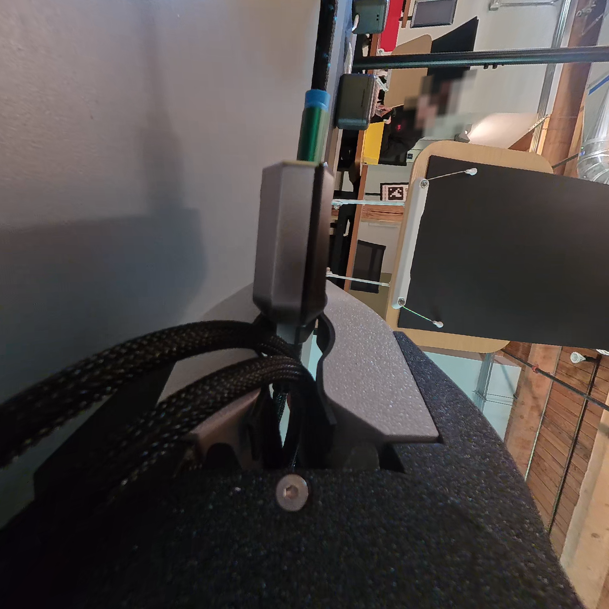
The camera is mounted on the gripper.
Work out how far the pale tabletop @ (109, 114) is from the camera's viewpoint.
8.1 cm

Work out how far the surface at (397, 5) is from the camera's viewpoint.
165.6 cm

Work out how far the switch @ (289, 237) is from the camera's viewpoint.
6.5 cm

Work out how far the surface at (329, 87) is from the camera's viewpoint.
39.1 cm

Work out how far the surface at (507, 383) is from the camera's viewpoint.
441.2 cm

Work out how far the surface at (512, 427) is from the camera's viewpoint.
396.8 cm

